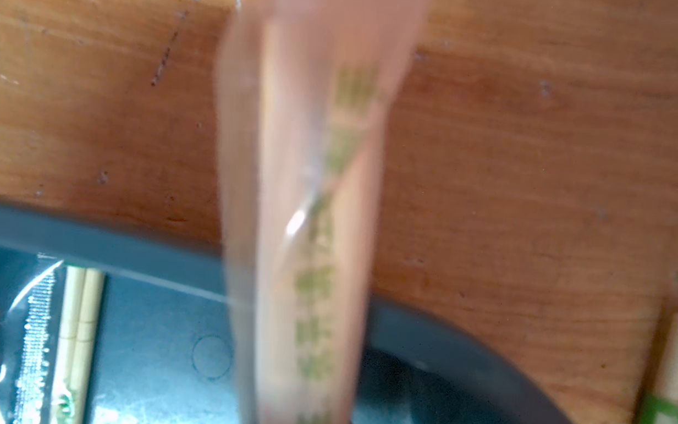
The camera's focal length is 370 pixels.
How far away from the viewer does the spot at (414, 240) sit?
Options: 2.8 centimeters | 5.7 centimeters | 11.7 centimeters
11.7 centimeters
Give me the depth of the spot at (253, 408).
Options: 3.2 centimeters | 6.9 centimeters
6.9 centimeters
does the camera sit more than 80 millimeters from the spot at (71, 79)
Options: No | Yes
Yes
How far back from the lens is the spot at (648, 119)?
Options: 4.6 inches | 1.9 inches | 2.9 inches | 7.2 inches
4.6 inches
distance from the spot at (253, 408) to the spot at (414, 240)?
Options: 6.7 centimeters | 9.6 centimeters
6.7 centimeters
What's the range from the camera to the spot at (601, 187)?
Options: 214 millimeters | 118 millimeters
118 millimeters
